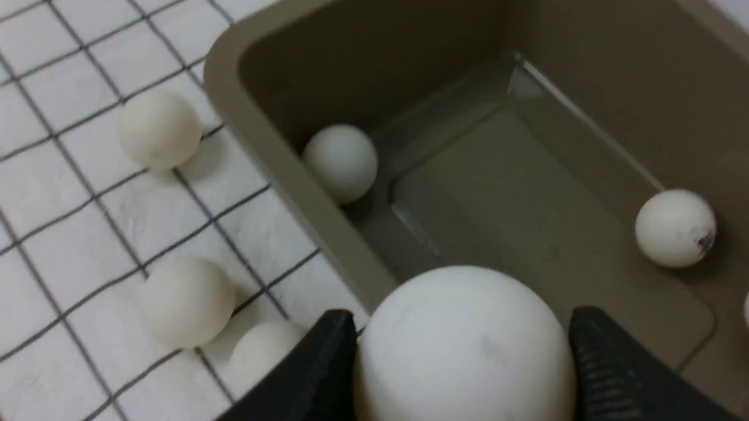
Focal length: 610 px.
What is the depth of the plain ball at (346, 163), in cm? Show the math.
Real size ≈ 4.0 cm
Opposite edges: (320, 129), (368, 190)
Apparent size = √((368 − 320)² + (190 − 129)²) = 78 px
Depth = focal length × real size / apparent size = 610 × 4.0 / 78 = 31.3 cm
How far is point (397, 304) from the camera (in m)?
0.109
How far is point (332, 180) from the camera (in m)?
0.307
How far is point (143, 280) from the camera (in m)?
0.317
